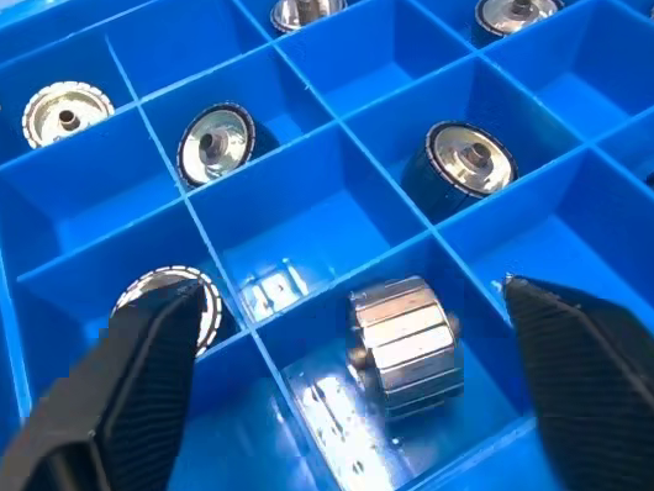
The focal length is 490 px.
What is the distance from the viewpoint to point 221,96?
18.9 cm

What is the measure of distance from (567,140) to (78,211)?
0.602 feet

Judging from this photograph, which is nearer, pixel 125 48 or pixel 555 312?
pixel 555 312

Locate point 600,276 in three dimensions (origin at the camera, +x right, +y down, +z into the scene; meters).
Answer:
(0.091, 0.010, 0.168)

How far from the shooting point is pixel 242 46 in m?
0.227

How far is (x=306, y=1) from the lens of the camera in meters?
0.220

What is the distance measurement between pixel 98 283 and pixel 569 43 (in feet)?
0.658

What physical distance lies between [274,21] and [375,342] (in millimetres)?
158

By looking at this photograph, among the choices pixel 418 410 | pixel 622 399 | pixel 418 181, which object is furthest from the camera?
pixel 418 181

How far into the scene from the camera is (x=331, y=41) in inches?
7.92

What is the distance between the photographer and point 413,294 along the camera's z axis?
0.137 meters

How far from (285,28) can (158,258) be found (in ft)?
0.396

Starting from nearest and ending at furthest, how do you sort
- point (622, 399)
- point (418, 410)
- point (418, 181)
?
point (622, 399), point (418, 410), point (418, 181)

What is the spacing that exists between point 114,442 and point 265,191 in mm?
117

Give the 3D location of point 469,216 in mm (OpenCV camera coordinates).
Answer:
(42, -9, 146)

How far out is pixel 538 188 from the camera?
156 millimetres

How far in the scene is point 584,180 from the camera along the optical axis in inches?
6.34

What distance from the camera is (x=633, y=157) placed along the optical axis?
0.573ft

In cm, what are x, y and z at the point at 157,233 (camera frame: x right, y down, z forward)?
(-5.5, -0.4, 15.5)

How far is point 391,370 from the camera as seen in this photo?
0.418ft

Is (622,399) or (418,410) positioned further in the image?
(418,410)

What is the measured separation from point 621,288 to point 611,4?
0.351 ft
